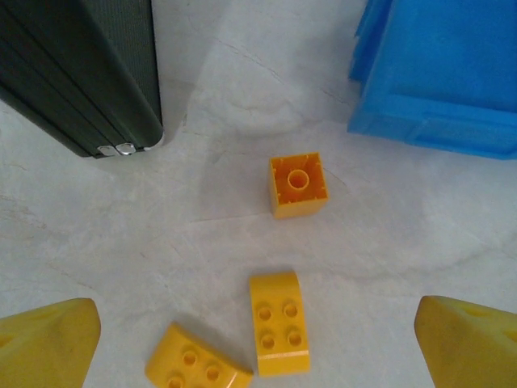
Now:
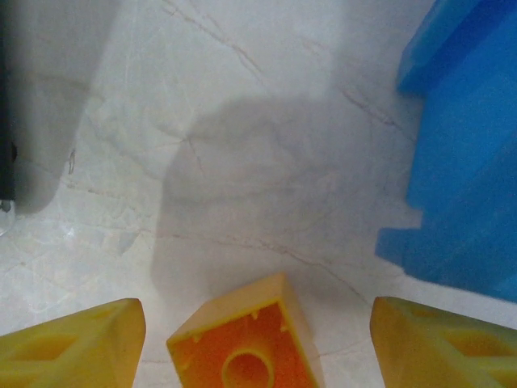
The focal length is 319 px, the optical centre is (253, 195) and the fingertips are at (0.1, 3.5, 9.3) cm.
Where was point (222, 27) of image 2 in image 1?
[262, 59]
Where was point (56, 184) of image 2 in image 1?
[176, 131]
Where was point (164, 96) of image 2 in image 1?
[234, 89]
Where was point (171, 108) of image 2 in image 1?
[238, 94]
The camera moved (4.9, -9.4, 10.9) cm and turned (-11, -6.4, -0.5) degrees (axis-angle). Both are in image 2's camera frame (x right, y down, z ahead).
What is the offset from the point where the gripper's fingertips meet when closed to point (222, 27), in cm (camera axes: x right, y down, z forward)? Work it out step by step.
In image 1: (262, 59)
Lens distortion: small
Without the rotation = (262, 59) rotated by (11, 6.4, 0.5) degrees = (303, -23)
Disparity in x = 303 - 222 = 81 px
Pixels from centre = 303 - 253 = 50 px
Depth = (focal length · move right - pixels from centre · move ahead) / disparity = (319 · 4.9 - 50 · 10.9) / 81 = (1563.1 - 545) / 81 = 1018.1 / 81 = 12.6 cm
Right of the camera = (x - centre x) · depth / focal length = (222 - 253) · 12.6 / 319 = -1.2 cm
Down from the camera = (y - centre y) · depth / focal length = (27 - 195) · 12.6 / 319 = -6.6 cm
From the fingertips = (right, down, depth) - fingertips = (-1.2, -6.6, 12.6) - (0.1, 3.5, 9.3) = (-1.3, -10.1, 3.3) cm
Between the fingers? no
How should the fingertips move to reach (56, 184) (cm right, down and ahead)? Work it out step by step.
In image 1: (176, 131)
Lens distortion: small
Without the rotation = (176, 131) rotated by (11, 6.4, 0.5) degrees = (210, 65)
Disparity in x = 210 - 56 = 154 px
Pixels from centre = 210 - 253 = -43 px
Depth = (focal length · move right - pixels from centre · move ahead) / disparity = (319 · 4.9 - (-43) · 10.9) / 154 = (1563.1 - (-468.7)) / 154 = 2031.8 / 154 = 13.2 cm
Right of the camera ≈ -8.3 cm
Down from the camera ≈ -0.4 cm
From the fingertips = (right, down, depth) - fingertips = (-8.3, -0.4, 13.2) - (0.1, 3.5, 9.3) = (-8.4, -3.9, 3.9) cm
Between the fingers? no
